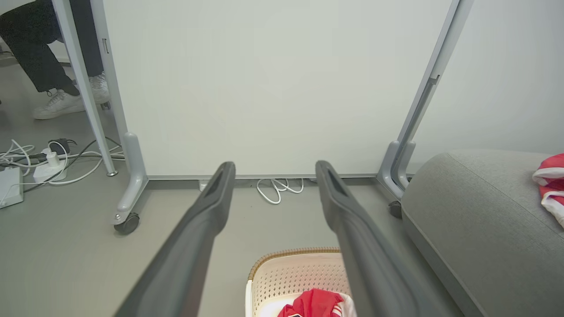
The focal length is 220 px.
The range from the camera to the basket at (287, 272) is 486 millimetres.
A straight line from the basket at (287, 272) to the spot at pixel (246, 145) would be 423 millimetres long.
The range from the camera to the spot at pixel (246, 145) is 751 millimetres.
The camera is separated from the spot at pixel (124, 254) by 571 millimetres.
Along the camera's viewing axis, the spot at pixel (74, 201) is 701 millimetres out.
From where the picture was taken, the spot at pixel (247, 96) is about 664 millimetres away.
The 3D distance between the spot at pixel (250, 197) and the spot at pixel (124, 254) comes to 414 millimetres.
